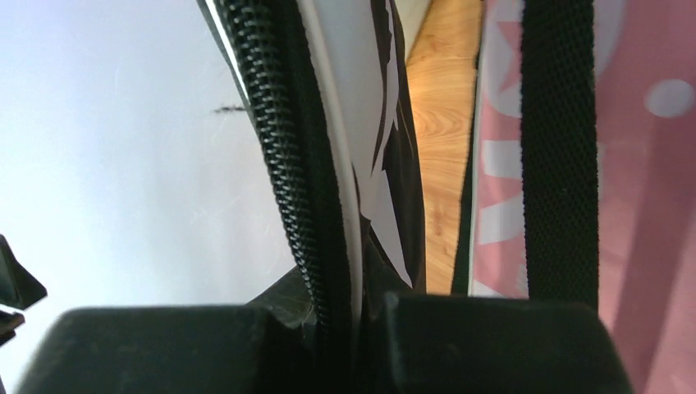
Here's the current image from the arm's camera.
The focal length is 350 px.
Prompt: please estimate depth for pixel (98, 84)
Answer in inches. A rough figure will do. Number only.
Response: 21

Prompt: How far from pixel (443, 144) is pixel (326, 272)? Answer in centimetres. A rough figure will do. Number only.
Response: 31

